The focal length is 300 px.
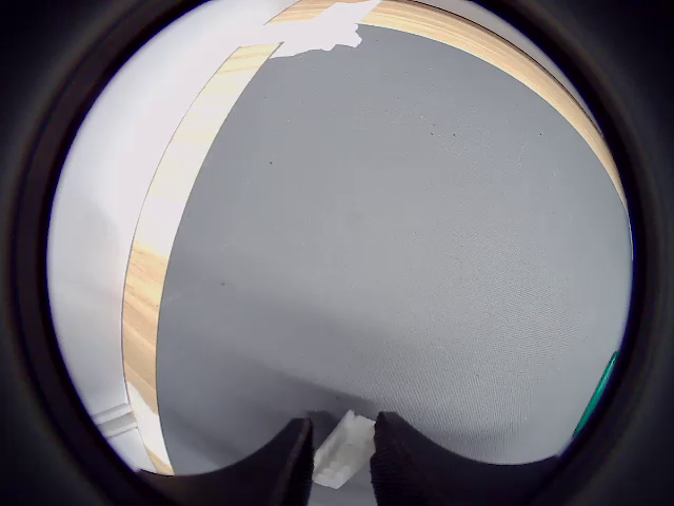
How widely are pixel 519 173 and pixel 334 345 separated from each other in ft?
0.321

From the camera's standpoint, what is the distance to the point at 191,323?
0.099m

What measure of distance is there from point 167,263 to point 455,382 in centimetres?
11.9

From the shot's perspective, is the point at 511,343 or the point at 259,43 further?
the point at 259,43

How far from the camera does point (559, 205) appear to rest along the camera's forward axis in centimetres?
8.9

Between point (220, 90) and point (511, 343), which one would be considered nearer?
point (511, 343)

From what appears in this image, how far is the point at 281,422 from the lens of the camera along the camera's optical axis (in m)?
0.092

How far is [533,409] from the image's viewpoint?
0.262ft

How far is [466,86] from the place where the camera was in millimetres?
98

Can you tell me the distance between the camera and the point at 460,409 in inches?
3.36

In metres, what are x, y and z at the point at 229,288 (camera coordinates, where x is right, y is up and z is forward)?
(-0.039, -0.009, 0.098)

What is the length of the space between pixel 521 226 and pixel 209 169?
0.125m

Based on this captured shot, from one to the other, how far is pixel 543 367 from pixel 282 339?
10.8cm

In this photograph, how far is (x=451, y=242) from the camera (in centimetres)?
9.3

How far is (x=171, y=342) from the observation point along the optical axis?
3.91 inches

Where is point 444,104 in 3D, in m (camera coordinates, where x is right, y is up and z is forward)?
(0.044, 0.065, 0.098)

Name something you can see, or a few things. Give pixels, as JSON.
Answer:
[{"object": "white terminal", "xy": [342, 448]}, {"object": "lid", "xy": [600, 393]}]
